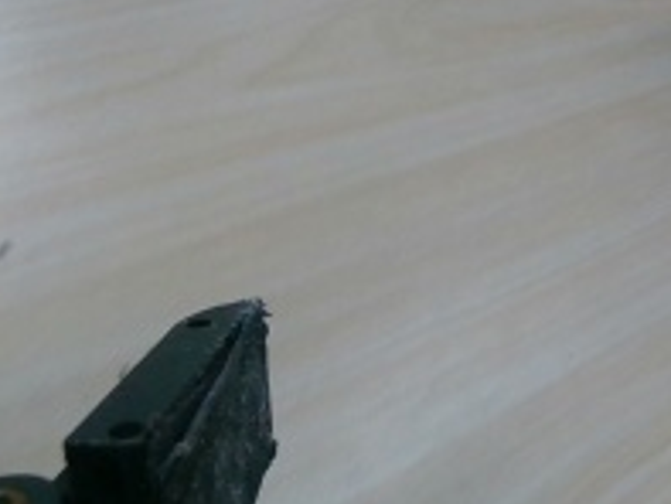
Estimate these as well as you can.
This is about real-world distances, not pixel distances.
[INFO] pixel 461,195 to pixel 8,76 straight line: 0.135 m
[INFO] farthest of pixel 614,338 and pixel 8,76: pixel 8,76
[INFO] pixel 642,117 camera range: 0.261 m
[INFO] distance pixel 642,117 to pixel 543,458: 0.153 m
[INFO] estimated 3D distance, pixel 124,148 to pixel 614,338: 0.144 m
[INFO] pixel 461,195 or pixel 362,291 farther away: pixel 461,195
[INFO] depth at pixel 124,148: 0.215 m
